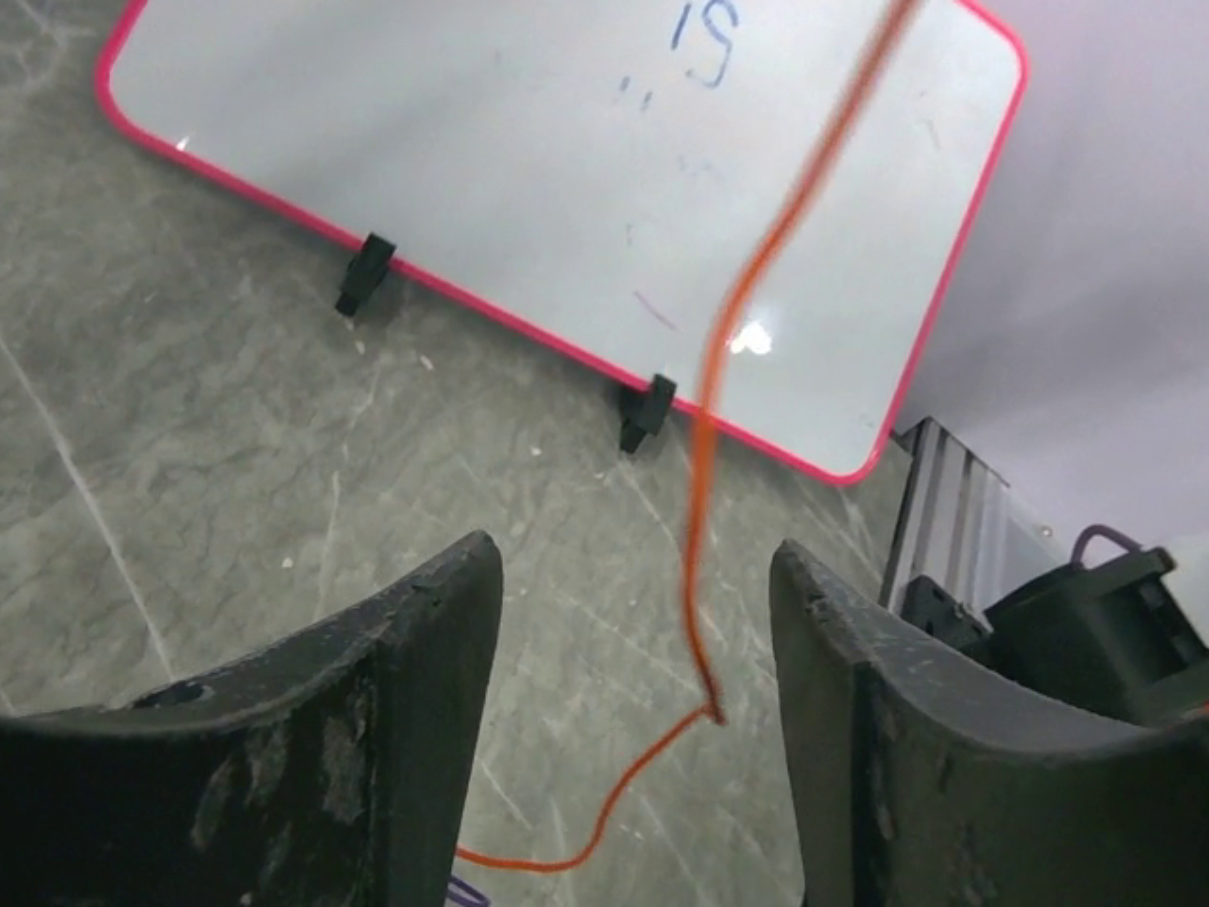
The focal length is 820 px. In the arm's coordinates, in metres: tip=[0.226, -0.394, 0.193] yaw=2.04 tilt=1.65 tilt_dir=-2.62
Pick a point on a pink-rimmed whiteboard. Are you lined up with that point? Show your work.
Pink-rimmed whiteboard: pixel (588, 171)
Spot straight below the gripper: (343, 846)
Gap right in the image ≈ 0.007 m
Gap up in the image ≈ 0.298 m
Image right, in the arm's axes = (cos(yaw), sin(yaw)) = (cos(2.04), sin(2.04)) = (-0.452, 0.892)
Image up, in the arm's axes = (-sin(yaw), cos(yaw)) = (-0.892, -0.452)
Move = gap right × image right + gap up × image up = 0.007 × (-0.452, 0.892) + 0.298 × (-0.892, -0.452) = (-0.269, -0.128) m
Target = tip + move = (0.226, -0.394) + (-0.269, -0.128) = (-0.043, -0.522) m
Length of the move = √((-0.269)² + (-0.128)²) = 0.298 m
Lined up (within 0.02 m)? 0.298 ≥ 0.02, so no
